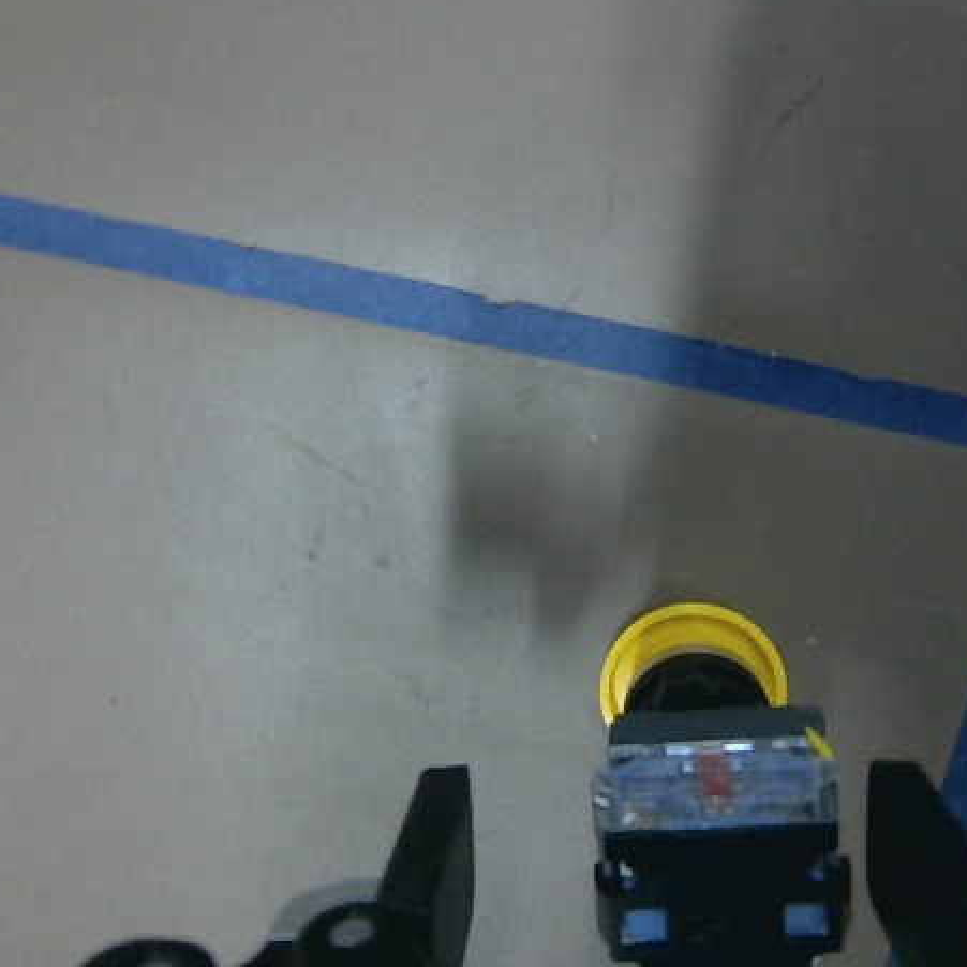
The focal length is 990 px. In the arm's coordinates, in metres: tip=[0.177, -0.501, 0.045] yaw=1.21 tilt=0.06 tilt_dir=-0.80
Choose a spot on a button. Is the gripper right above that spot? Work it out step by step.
Button: pixel (695, 667)
Spot straight below the gripper: (666, 812)
Gap right in the picture ~ 0.007 m
Gap up in the picture ~ 0.012 m
Picture right, in the arm's axes = (cos(yaw), sin(yaw)) = (cos(1.21), sin(1.21)) = (0.353, 0.936)
Picture up, in the arm's axes = (-sin(yaw), cos(yaw)) = (-0.936, 0.353)
Move = gap right * picture right + gap up * picture up = 0.007 * (0.353, 0.936) + 0.012 * (-0.936, 0.353) = (-0.009, 0.011) m
Goal = tip + move = (0.177, -0.501) + (-0.009, 0.011) = (0.168, -0.490) m
Length of the move = sqrt((-0.009)**2 + 0.011**2) = 0.014 m
Lined up (within 0.02 m)? 0.014 < 0.02, so yes
